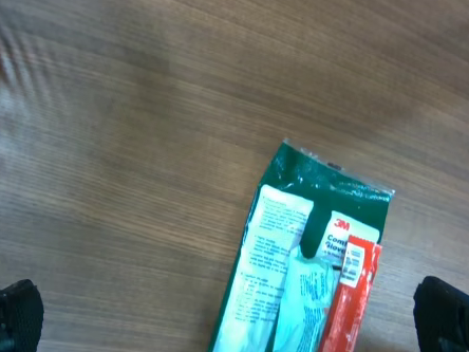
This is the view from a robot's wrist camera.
> Project the fingertip-to-green packet vector onto the approach axis: how long is it? No need to be exact.
20 centimetres
> How far is the green packet laterally from where the fingertips are? No need to be exact.
right by 7 centimetres
> What's the sideways correction so the jaws line up with the package seen at column 310, row 280? No need to be exact.
right by 6 centimetres
> Estimate how much forward motion is left before the fingertips come level with the package seen at column 310, row 280. No need to be exact.
14 centimetres
